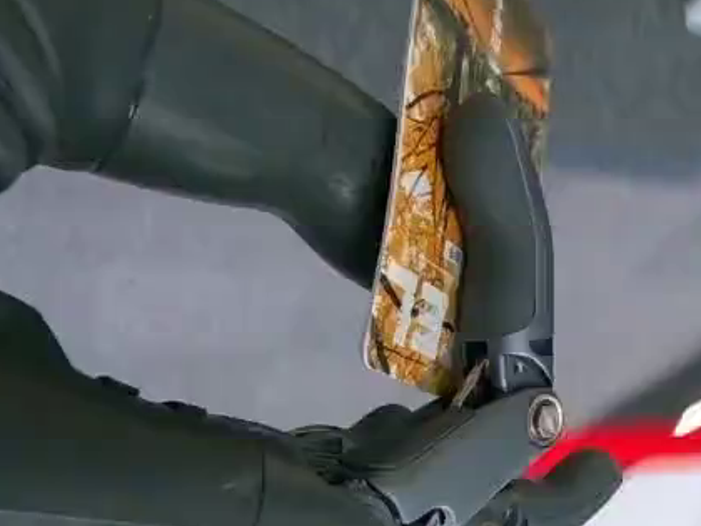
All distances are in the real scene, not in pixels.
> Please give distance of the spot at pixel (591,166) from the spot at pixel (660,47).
0.36 metres.
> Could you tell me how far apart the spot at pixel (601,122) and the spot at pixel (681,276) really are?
0.94 metres.
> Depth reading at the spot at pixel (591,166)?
1.64 metres.
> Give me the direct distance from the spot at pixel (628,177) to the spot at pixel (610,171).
0.08 metres.
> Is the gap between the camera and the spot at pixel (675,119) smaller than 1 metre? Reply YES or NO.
NO.
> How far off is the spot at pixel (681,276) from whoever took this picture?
2.20 metres.
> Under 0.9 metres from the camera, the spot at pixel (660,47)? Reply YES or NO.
NO.
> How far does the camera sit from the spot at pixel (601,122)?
1.51 metres.
